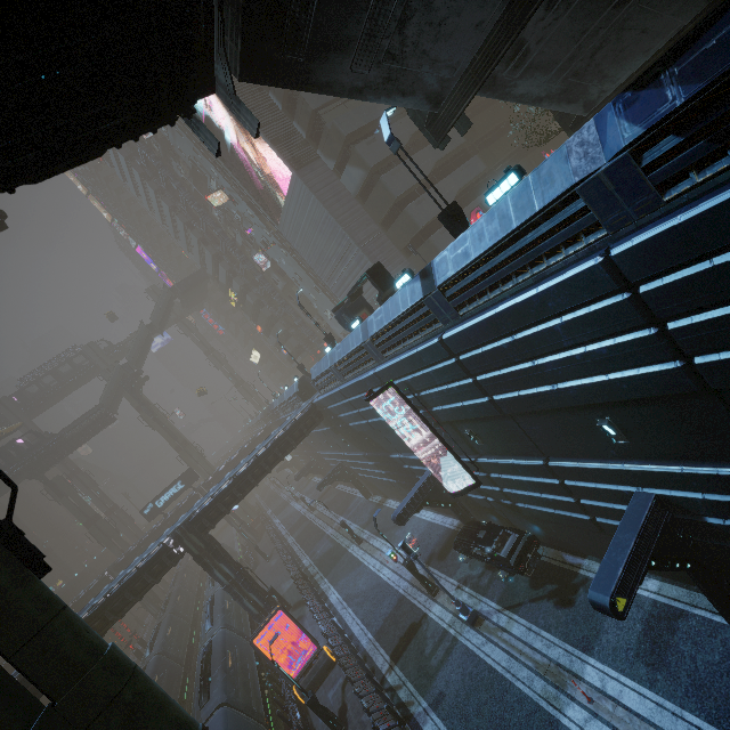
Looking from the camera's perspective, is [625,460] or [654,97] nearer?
[654,97]

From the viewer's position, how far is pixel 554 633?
564 inches

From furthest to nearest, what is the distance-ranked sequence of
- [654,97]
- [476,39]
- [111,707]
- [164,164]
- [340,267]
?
1. [164,164]
2. [340,267]
3. [476,39]
4. [111,707]
5. [654,97]

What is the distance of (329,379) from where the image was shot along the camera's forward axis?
25.1 metres

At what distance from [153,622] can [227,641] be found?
49331 millimetres

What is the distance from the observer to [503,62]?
11.0 m

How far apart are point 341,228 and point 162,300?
42620 millimetres

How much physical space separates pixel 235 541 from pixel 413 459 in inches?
2280

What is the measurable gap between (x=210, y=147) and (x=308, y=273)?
35.5 m

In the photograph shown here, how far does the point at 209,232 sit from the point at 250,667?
51.3m

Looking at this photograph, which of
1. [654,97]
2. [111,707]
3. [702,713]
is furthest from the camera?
[702,713]

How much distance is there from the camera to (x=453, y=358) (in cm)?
1302

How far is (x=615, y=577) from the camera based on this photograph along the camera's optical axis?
934 centimetres

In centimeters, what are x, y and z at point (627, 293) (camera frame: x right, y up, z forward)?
(537, 146, 746)

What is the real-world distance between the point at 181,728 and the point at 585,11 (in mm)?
19240

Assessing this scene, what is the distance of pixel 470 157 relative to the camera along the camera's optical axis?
34375 millimetres

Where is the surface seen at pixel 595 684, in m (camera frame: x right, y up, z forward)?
(7.69, -10.65, 12.15)

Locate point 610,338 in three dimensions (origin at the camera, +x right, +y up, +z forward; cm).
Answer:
(567, 62, 842)

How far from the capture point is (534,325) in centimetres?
977

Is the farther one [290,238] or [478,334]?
[290,238]

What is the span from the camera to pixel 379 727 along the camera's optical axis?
15578 mm

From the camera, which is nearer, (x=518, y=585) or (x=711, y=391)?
(x=711, y=391)

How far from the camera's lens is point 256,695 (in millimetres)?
22188
